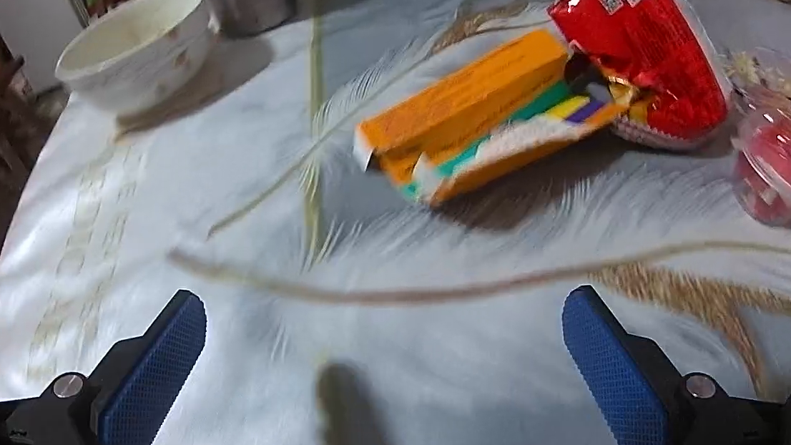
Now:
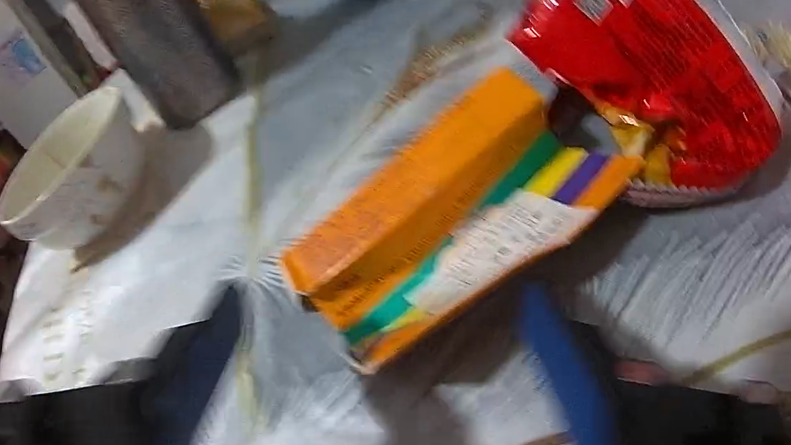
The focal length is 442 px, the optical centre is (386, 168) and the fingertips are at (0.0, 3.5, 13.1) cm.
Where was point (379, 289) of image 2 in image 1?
[434, 159]
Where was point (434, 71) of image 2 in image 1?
[477, 30]
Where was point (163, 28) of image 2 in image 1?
out of view
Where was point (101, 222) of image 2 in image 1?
[163, 94]
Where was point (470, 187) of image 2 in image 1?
[509, 101]
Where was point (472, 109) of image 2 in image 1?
[519, 48]
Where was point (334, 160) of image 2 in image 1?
[393, 76]
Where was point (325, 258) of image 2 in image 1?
[398, 128]
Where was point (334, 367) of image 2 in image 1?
[391, 211]
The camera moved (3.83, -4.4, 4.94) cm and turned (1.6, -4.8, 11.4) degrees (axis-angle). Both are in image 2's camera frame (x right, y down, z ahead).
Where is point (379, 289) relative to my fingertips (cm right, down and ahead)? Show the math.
Match in image 1: (434, 159)
Lens distortion: small
Without the rotation = (434, 159) rotated by (-1.6, 4.8, -11.4) degrees = (470, 158)
Shift in y = 158 − 289 = -131 px
Pixels from centre = 158 − 168 = -10 px
Depth = (focal length × move down − pixels from centre × move ahead) / shift = (442 × (-4.4) − (-10) × 4.94) / (-131) = (-1944.8 − (-49.4)) / (-131) = -1895.4 / (-131) = 14.5 cm
Right of the camera = (x − centre x) × depth / focal length = (379 − 386) × 14.5 / 442 = -0.2 cm
Down from the camera = (y − centre y) × depth / focal length = (289 − 168) × 14.5 / 442 = 4.0 cm
From the fingertips = (right, down, depth) − fingertips = (-0.2, 4.0, 14.5) − (0.0, 3.5, 13.1) = (-0.2, 0.5, 1.4) cm
Would the fingertips close on that exact spot? maybe
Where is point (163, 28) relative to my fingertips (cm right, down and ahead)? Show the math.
Match in image 1: out of view, so can't triangulate
Estimated depth ≈ 25.0 cm
Right of the camera ≈ -14.5 cm
Down from the camera ≈ -9.1 cm
From the fingertips = (right, down, depth) − fingertips = (-14.5, -9.1, 25.0) − (0.0, 3.5, 13.1) = (-14.5, -12.6, 11.9) cm
Would the fingertips close on that exact spot? no
